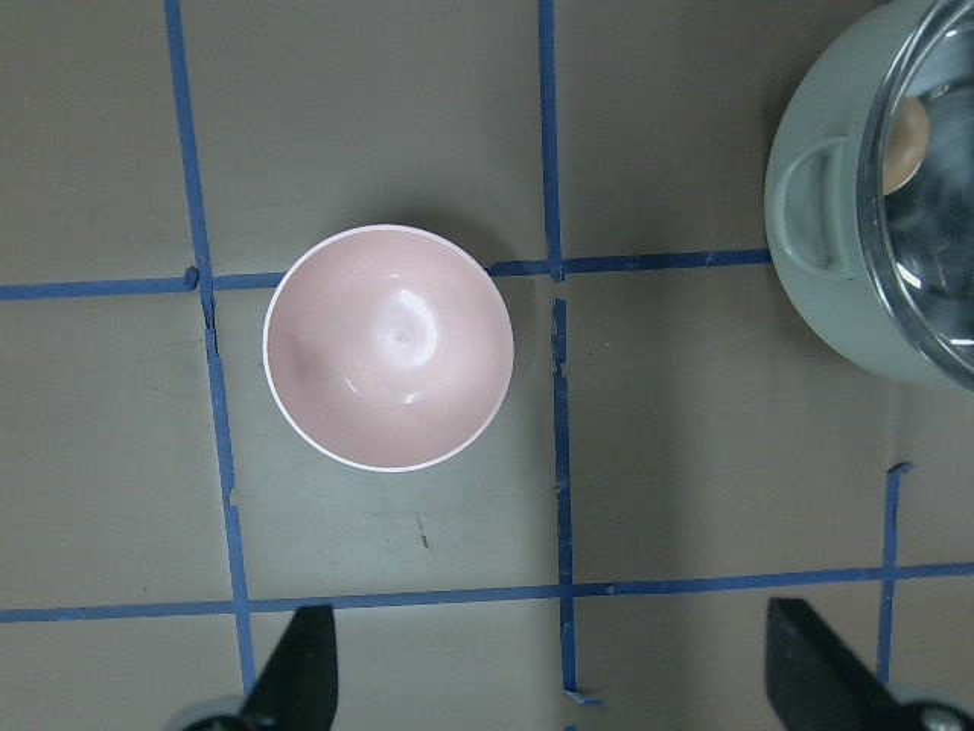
**which one closer to camera, the tan egg or the pink bowl?**
the tan egg

**Looking at the picture, what's the actual width of the pink bowl in metres?**
0.15 m

**What is the direct line distance between the tan egg at pixel [907, 143] and the pink bowl at pixel [390, 341] in metres?**
0.33 m

**Distance of the lid from the lens in metres?**
0.44 m

